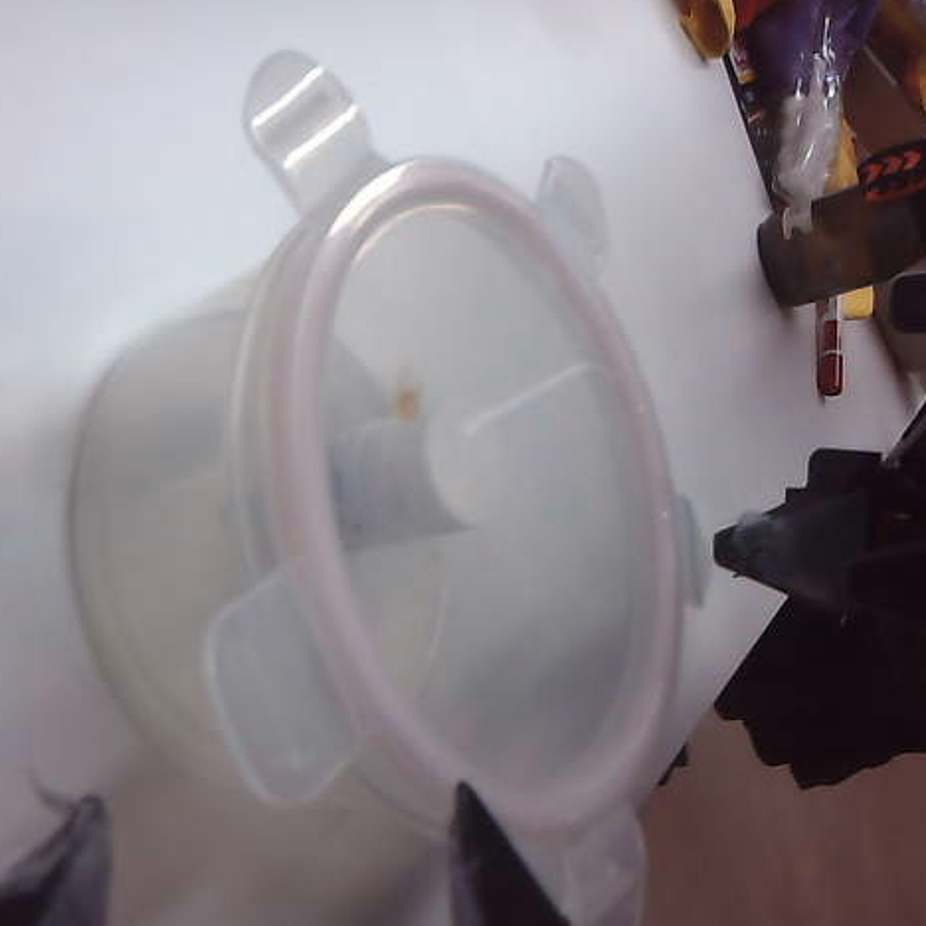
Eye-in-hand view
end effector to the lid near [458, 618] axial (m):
0.140
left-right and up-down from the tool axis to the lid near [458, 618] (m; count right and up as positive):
0.034, -0.085
